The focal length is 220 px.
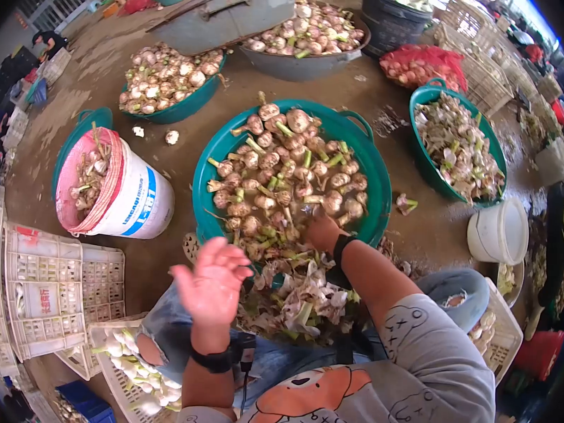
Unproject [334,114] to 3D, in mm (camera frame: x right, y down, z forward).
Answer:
(166, -303, 615)

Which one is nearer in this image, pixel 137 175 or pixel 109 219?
pixel 109 219

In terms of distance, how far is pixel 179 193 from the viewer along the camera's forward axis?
0.773m

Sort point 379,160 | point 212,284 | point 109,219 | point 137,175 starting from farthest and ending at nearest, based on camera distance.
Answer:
point 379,160 > point 137,175 > point 109,219 > point 212,284

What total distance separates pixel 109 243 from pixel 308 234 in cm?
84.5

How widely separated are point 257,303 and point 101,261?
0.616 meters

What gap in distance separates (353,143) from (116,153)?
0.675 metres

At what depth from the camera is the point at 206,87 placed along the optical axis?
707 millimetres

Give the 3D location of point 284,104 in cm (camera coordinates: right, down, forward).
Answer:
(0.9, -33.4, 62.0)

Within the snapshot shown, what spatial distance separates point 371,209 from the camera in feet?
1.967

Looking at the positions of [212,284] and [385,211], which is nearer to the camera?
[212,284]

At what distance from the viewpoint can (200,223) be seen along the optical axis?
0.551 m

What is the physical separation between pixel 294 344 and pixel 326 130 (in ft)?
2.159

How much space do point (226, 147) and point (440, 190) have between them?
0.856m

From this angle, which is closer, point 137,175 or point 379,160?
point 137,175

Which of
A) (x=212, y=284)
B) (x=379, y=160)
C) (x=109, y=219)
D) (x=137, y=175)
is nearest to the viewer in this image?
(x=212, y=284)

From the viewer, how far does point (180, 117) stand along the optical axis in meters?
0.822

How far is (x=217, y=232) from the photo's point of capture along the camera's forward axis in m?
0.587

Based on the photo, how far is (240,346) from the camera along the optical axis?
291 millimetres

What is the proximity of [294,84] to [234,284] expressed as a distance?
3.305ft

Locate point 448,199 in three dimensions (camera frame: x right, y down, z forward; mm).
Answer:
(720, -53, 731)

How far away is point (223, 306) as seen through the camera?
0.278 meters

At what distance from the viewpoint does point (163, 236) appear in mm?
768
